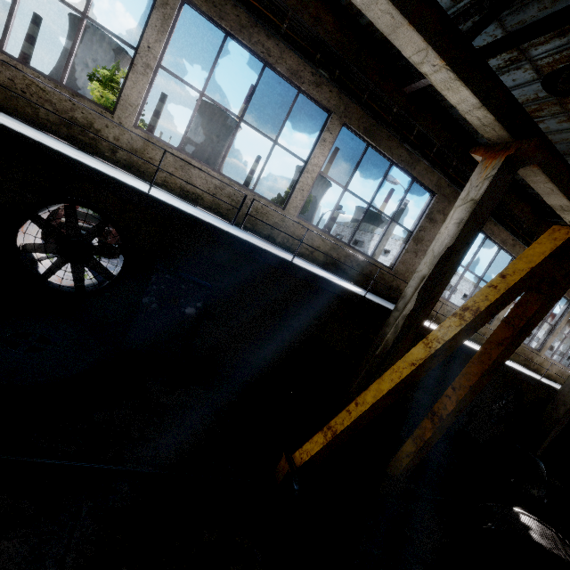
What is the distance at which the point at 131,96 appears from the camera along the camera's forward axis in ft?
18.7

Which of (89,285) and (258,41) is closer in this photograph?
(258,41)

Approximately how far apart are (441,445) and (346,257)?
28.4 ft

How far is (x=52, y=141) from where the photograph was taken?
4633 millimetres

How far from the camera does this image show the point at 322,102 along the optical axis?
6844 millimetres

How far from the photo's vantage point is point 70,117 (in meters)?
5.53

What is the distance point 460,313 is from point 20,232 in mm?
8501

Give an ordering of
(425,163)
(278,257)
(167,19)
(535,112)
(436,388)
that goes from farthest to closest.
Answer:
(436,388) → (425,163) → (535,112) → (167,19) → (278,257)

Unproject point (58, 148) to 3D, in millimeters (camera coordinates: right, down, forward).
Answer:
(-3150, -1900, 3961)

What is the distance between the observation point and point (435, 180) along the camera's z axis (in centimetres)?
848

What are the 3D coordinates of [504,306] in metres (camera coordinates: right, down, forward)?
(3.38, 0.34, 4.38)

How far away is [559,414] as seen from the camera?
9.16m

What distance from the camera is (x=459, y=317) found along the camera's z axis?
454 centimetres

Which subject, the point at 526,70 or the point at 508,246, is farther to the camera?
the point at 508,246

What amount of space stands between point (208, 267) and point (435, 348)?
209 inches

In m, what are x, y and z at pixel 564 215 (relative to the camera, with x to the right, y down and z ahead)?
(6.54, -1.64, 6.68)

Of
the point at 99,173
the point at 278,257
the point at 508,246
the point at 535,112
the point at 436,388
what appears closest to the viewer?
the point at 99,173

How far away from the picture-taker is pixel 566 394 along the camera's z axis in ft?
30.1

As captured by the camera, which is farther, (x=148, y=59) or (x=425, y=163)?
(x=425, y=163)

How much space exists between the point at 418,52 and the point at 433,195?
5.08 metres

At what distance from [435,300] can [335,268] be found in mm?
3142

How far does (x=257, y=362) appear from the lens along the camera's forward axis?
8.59m

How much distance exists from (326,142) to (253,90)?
2.07 meters
